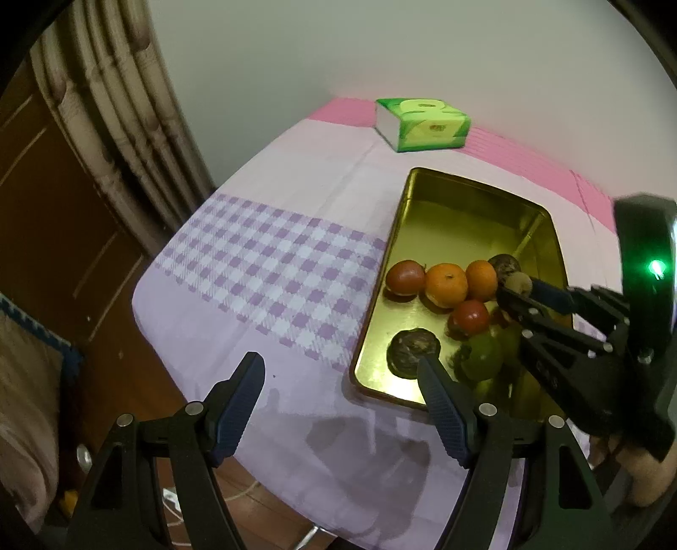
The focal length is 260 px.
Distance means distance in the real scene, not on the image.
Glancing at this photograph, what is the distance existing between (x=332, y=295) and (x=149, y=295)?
0.706ft

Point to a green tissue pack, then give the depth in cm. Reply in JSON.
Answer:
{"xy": [424, 125], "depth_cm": 31.3}

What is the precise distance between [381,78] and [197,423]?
61.2 cm

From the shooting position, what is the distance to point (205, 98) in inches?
23.91

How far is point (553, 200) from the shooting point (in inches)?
11.70

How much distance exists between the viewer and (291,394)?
0.19m

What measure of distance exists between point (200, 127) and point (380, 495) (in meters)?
1.09

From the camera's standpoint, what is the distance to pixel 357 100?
1.562 feet

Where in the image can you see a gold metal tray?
(401, 237)

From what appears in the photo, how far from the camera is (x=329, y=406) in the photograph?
18.3 cm

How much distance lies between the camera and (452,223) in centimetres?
26.8

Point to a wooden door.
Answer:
(42, 211)

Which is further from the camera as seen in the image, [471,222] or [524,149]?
[524,149]

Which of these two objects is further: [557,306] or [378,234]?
[378,234]

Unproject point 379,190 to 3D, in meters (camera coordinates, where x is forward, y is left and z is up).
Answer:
(0.303, -0.048, 0.119)

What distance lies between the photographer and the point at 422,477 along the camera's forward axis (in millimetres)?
148

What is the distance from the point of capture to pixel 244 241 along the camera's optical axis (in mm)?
273

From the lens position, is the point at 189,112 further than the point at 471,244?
Yes

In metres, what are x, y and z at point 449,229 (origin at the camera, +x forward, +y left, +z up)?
(0.264, -0.120, 0.063)

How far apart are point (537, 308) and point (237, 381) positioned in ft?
0.59
